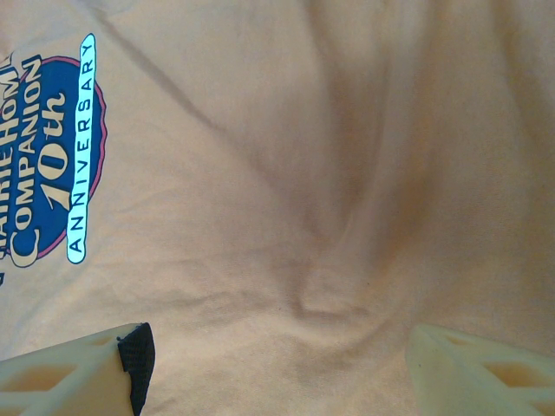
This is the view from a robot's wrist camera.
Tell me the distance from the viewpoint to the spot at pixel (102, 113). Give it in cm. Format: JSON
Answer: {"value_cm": 23.4}
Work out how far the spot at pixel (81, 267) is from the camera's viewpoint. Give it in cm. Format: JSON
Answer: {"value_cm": 22.4}
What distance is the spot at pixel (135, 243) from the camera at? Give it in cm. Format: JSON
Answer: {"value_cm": 20.5}
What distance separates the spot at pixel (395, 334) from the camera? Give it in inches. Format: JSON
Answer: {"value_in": 5.3}
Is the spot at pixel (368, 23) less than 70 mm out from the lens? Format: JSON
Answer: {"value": false}
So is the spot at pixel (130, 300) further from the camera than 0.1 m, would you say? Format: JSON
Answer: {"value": true}
